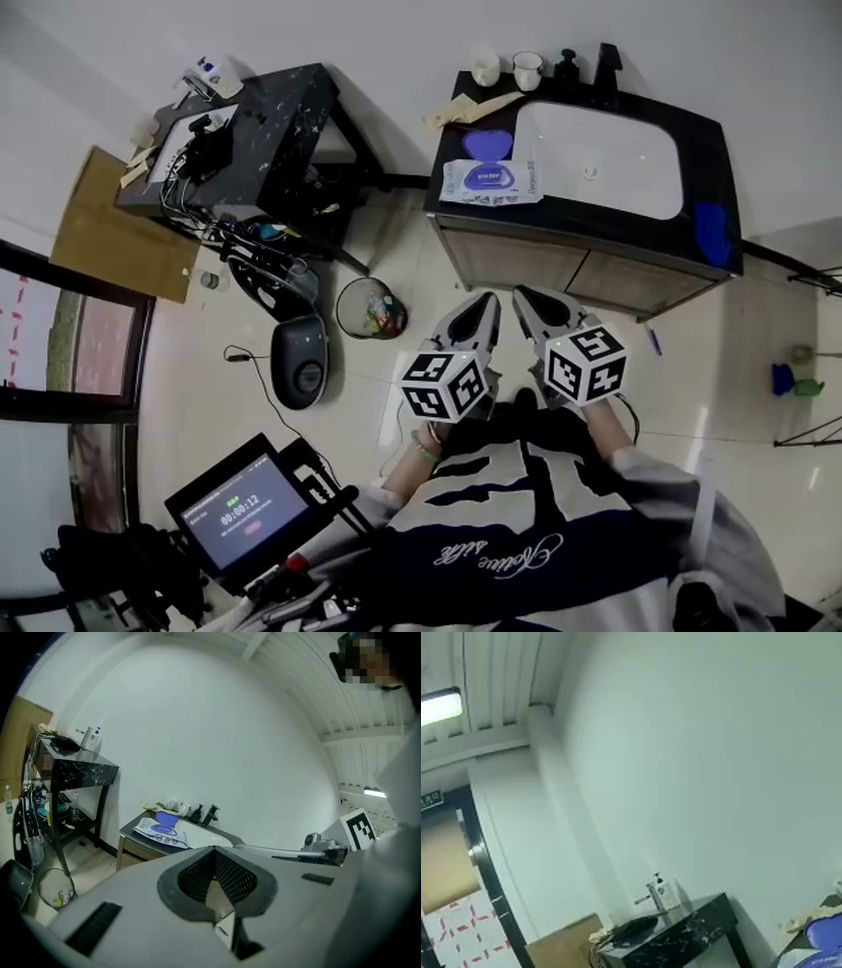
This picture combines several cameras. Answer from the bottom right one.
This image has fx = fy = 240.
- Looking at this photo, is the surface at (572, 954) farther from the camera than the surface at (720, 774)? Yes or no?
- Yes
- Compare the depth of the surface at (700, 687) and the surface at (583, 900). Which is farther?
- The surface at (583, 900)
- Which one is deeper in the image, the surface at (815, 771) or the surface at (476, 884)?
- The surface at (476, 884)
